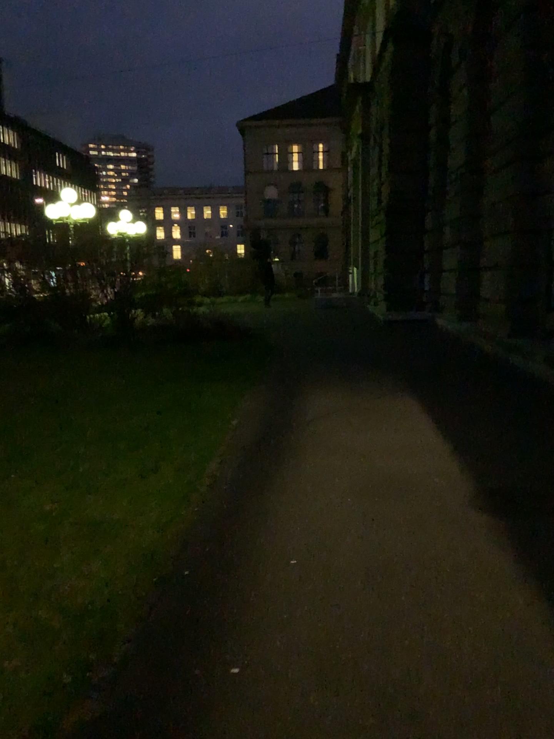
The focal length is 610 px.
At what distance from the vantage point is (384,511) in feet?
11.9

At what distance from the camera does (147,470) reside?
4.43 meters

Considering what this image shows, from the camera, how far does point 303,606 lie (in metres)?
2.66

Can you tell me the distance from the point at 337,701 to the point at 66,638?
112 centimetres

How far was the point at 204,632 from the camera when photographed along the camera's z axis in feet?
8.22

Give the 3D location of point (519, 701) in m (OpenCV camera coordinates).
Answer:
(0.82, 1.14, 2.06)

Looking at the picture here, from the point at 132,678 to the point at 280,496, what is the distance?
1.81 meters

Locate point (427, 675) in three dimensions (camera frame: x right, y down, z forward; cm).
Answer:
(54, 113, 220)

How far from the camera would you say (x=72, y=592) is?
9.19ft

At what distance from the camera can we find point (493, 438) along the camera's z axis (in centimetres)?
491

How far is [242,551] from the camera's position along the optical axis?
321 centimetres

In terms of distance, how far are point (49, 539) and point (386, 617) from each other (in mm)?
1853

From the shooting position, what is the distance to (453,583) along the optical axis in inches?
110

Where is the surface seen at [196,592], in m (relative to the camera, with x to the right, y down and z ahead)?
(-0.37, 1.06, 2.82)

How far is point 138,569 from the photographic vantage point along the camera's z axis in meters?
3.03

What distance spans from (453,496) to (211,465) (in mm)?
1778
